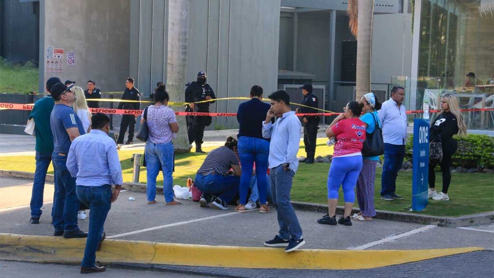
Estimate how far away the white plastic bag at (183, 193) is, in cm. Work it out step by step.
Endpoints: (173, 192), (191, 192)
Actual span: about 29.7 cm
Span in the image = 191 - 173 = 18 px
Focal length: about 640 px
Distance = focal length * actual span / span in the image = 640 * 29.7 / 18 = 1056.0 cm
